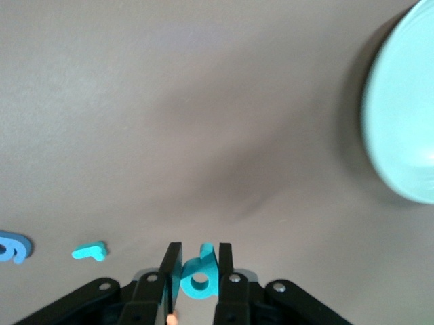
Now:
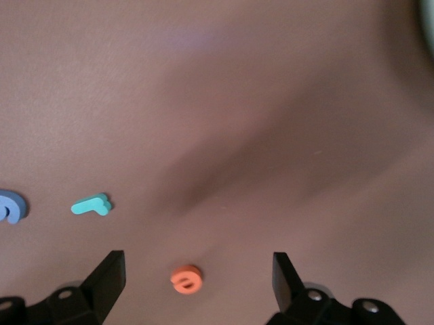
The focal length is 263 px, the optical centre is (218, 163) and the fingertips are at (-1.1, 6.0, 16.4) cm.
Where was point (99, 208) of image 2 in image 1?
[96, 255]
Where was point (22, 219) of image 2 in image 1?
[27, 261]
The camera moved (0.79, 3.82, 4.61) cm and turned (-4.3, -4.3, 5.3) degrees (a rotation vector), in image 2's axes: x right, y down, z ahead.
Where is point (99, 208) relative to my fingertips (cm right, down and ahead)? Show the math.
Match in image 1: (96, 255)
Lens distortion: small
With the camera's turn undone = (96, 255) rotated by (4.3, 4.3, -5.3) degrees = (129, 240)
Shift in y = 240 - 208 = 32 px
Pixels from centre = 240 - 163 = 77 px
Depth = (focal length * move down - pixels from centre * move ahead) / shift = (263 * 3.82 - 77 * 4.61) / 32 = (1004.66 - 354.97) / 32 = 649.69 / 32 = 20.3 cm
Right of the camera = (x - centre x) * depth / focal length = (99 - 218) * 20.3 / 263 = -9.2 cm
Down from the camera = (y - centre y) * depth / focal length = (208 - 163) * 20.3 / 263 = 3.5 cm
Offset = (right, down, depth) - fingertips = (-9.2, 3.5, 20.3) - (-1.1, 6.0, 16.4) = (-8.1, -2.5, 3.9) cm
Between the fingers? no
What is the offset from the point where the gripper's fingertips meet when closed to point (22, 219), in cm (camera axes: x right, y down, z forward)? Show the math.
Match in image 1: (27, 261)
Lens distortion: small
With the camera's turn undone = (27, 261) rotated by (4.3, 4.3, -5.3) degrees = (68, 250)
Shift in x = 68 - 22 = 46 px
Pixels from centre = 68 - 218 = -150 px
Depth = (focal length * move right - pixels from centre * move ahead) / shift = (263 * 0.79 - (-150) * 4.61) / 46 = (207.77 - (-691.5)) / 46 = 899.27 / 46 = 19.5 cm
Right of the camera ~ -14.7 cm
Down from the camera ~ 4.2 cm
Offset = (right, down, depth) - fingertips = (-14.7, 4.2, 19.5) - (-1.1, 6.0, 16.4) = (-13.6, -1.8, 3.1) cm
Between the fingers? no
